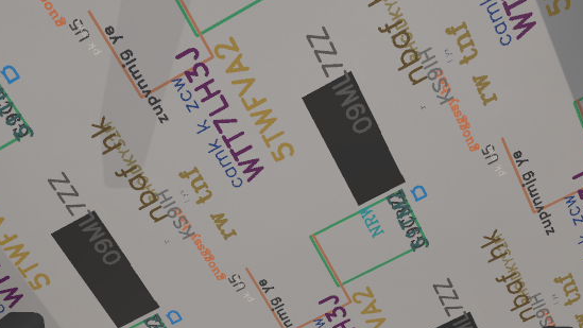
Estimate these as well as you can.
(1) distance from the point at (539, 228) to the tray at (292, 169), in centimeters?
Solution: ~6.7 centimeters.
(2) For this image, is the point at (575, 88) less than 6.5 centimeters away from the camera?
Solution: No.
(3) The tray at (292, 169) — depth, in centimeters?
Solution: ~11.6 centimeters.
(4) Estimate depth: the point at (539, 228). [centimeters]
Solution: ~12.0 centimeters.
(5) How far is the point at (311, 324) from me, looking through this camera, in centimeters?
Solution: ~12.5 centimeters.
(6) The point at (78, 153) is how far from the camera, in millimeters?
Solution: ~114 millimeters.
